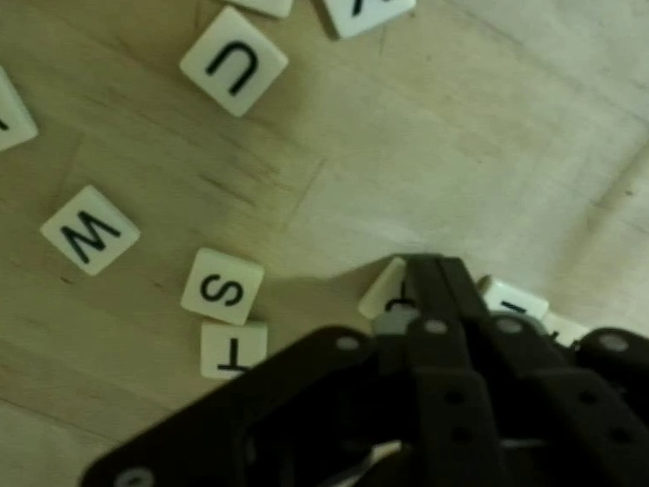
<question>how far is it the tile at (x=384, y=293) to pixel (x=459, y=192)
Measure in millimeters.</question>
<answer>35 mm</answer>
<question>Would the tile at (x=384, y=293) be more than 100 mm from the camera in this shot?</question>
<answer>yes</answer>
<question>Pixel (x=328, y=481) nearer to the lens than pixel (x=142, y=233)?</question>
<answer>yes</answer>
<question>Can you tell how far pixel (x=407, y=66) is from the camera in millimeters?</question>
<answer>150 mm</answer>
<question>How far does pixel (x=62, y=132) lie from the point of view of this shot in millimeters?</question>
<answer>155 mm</answer>
